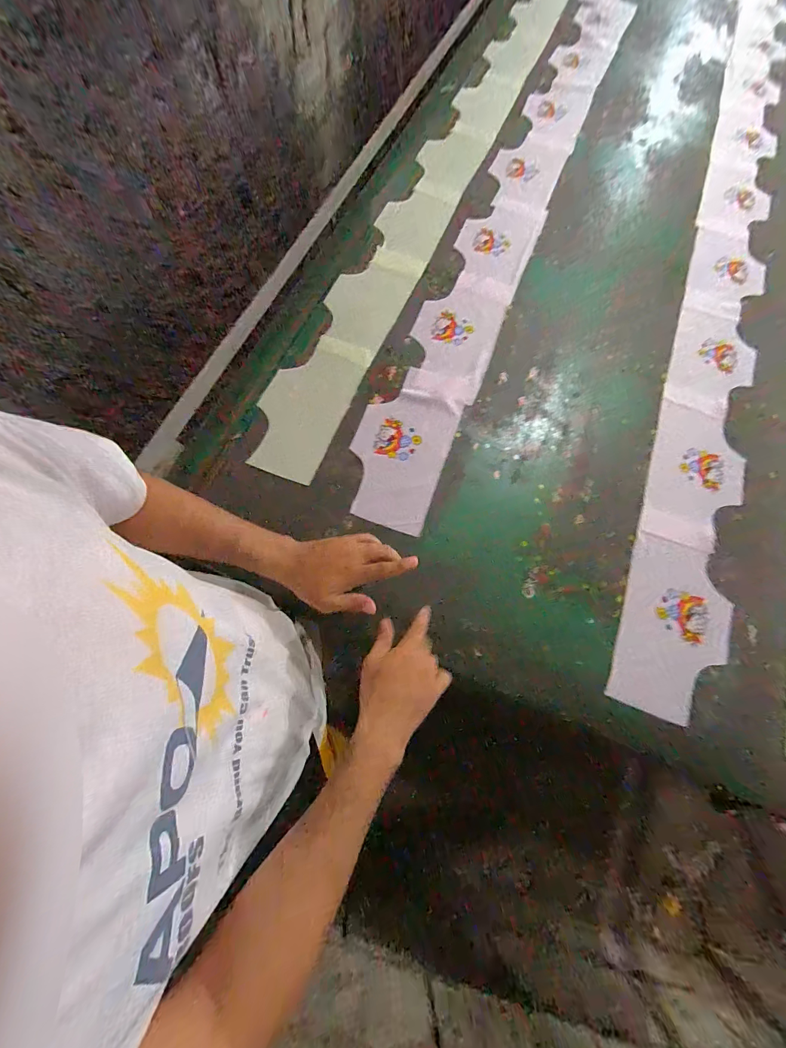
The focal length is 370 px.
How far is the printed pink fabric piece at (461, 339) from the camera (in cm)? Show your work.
Opposite edges: (475, 275), (434, 395)
Real span ≈ 26.1 cm
Apparent span = sqrt((475 - 434)^2 + (395 - 275)^2) = 127 px
Depth = focal length * real span / apparent span = 370 * 26.1 / 127 = 76.0 cm
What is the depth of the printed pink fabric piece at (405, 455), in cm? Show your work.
Opposite edges: (419, 394), (374, 523)
Real span ≈ 24.6 cm
Apparent span = sqrt((419 - 374)^2 + (523 - 394)^2) = 137 px
Depth = focal length * real span / apparent span = 370 * 24.6 / 137 = 66.4 cm
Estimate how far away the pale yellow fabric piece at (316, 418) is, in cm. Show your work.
Opposite edges: (336, 338), (268, 473)
Real span ≈ 27.8 cm
Apparent span = sqrt((336 - 268)^2 + (473 - 338)^2) = 151 px
Depth = focal length * real span / apparent span = 370 * 27.8 / 151 = 68.1 cm
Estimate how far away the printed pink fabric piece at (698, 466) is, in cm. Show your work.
Opposite edges: (709, 415), (683, 544)
Real span ≈ 24.0 cm
Apparent span = sqrt((709 - 683)^2 + (544 - 415)^2) = 132 px
Depth = focal length * real span / apparent span = 370 * 24.0 / 132 = 67.3 cm
